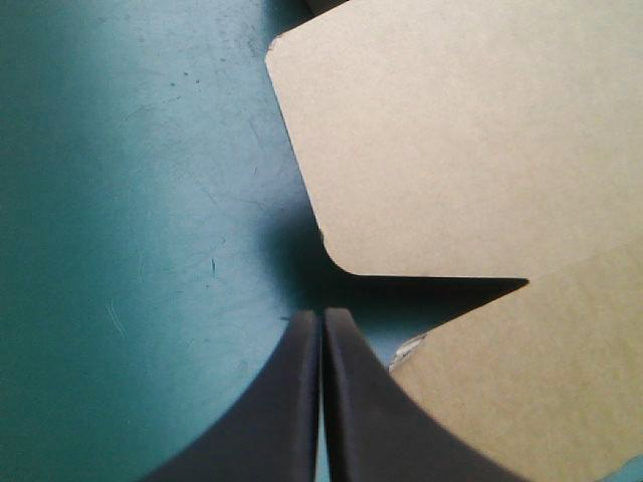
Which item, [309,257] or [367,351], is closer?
[367,351]

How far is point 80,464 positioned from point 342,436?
19.7 centimetres

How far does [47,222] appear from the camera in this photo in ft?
0.89

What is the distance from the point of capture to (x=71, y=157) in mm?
297

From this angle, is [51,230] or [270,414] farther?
[51,230]

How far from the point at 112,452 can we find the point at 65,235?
0.12 metres

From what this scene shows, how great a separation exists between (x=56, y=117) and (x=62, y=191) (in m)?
0.06

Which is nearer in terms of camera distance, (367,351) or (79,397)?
(367,351)

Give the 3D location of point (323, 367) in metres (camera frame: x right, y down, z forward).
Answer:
(0.001, 0.031, 0.101)

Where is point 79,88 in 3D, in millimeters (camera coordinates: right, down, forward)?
(-154, -83, 325)

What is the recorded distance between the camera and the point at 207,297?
26.5 centimetres

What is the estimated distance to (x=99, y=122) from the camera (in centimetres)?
31.4

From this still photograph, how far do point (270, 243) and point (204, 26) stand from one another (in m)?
0.19

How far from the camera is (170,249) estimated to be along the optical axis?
27.7cm

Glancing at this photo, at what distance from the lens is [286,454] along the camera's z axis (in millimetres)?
63

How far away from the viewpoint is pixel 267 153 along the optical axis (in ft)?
1.06

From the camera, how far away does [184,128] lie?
1.061 feet

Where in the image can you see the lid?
(452, 151)
